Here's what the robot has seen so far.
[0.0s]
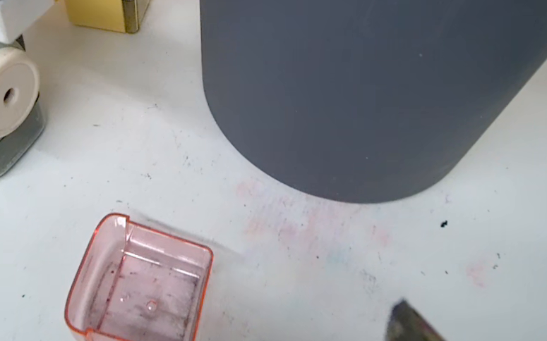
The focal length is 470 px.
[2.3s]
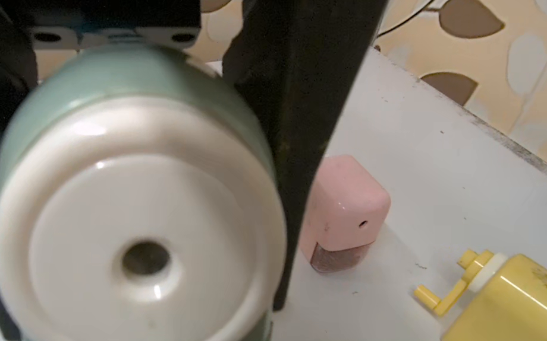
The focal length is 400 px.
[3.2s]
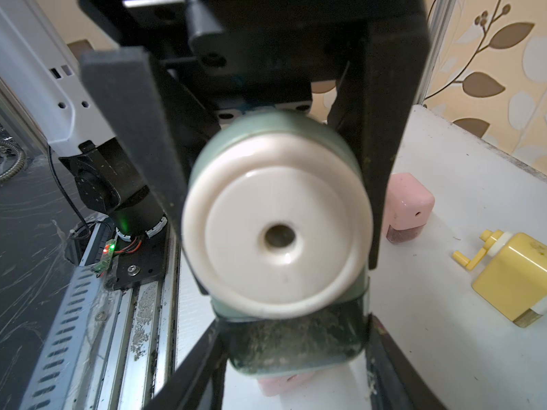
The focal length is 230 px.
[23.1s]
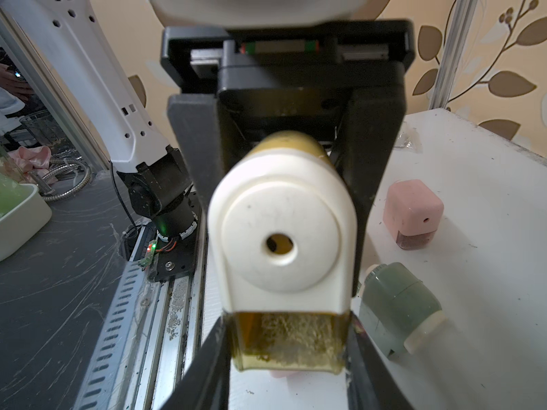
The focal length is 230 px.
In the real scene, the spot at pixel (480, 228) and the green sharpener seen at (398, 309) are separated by 0.255 m, point to point.
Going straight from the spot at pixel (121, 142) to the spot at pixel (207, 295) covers 0.224 m.
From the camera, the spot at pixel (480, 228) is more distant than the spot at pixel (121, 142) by 0.047 m.
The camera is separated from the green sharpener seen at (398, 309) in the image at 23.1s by 0.216 m.
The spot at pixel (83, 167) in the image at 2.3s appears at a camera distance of 0.060 m.
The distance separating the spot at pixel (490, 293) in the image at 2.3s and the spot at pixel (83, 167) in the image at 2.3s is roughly 0.314 m.
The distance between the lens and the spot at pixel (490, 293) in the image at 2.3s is 0.305 m.
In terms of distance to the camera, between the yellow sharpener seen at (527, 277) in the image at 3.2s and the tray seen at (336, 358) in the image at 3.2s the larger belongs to the yellow sharpener.
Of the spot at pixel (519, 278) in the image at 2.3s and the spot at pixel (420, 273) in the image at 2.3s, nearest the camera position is the spot at pixel (519, 278) in the image at 2.3s.
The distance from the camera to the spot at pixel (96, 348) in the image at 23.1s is 0.318 m.
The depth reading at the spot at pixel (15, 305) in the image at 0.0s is 0.247 m.
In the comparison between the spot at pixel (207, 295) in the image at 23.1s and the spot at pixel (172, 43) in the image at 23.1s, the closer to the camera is the spot at pixel (172, 43) in the image at 23.1s.
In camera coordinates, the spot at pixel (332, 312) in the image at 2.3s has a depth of 0.341 m.
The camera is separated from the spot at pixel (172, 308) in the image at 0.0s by 0.263 m.
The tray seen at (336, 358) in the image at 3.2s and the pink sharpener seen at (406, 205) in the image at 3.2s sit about 0.254 m from each other.
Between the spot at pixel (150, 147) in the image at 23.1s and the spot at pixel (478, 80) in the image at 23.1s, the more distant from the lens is the spot at pixel (478, 80) in the image at 23.1s.
